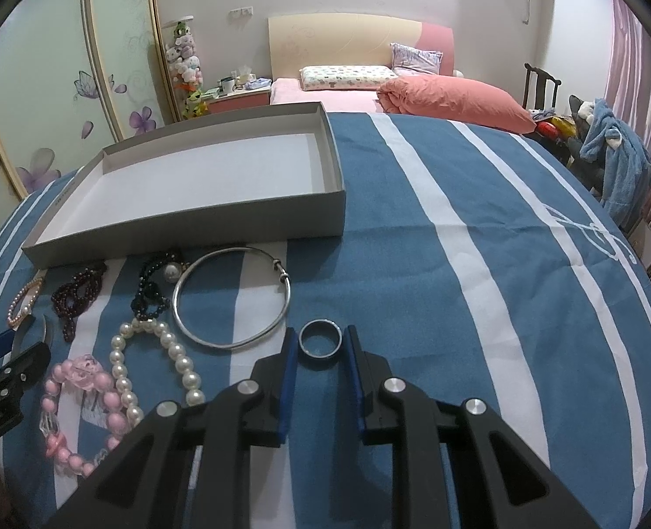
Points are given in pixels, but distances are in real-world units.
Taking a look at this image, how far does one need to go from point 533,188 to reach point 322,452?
1.064ft

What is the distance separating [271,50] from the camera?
4.920 feet

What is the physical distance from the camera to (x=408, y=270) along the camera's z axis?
15.6 cm

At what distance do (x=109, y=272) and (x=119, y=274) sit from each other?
14mm

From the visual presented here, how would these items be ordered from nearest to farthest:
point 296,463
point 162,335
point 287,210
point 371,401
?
point 371,401
point 296,463
point 162,335
point 287,210

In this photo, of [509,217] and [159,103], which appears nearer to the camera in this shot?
[509,217]

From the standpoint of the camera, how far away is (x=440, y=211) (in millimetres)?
194

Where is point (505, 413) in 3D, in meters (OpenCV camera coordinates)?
(0.090, 0.073, 0.096)

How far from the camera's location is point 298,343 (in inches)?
4.89

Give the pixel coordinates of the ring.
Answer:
[321,344]

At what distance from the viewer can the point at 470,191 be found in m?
0.21

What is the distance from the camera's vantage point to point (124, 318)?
0.439 ft

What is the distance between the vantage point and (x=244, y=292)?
148mm

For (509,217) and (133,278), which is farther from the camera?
(509,217)

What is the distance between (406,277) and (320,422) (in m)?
0.09

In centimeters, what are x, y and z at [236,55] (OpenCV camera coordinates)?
(-68.0, -162.5, 152.7)

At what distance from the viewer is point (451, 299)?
0.465ft

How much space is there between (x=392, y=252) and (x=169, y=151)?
30.4 centimetres
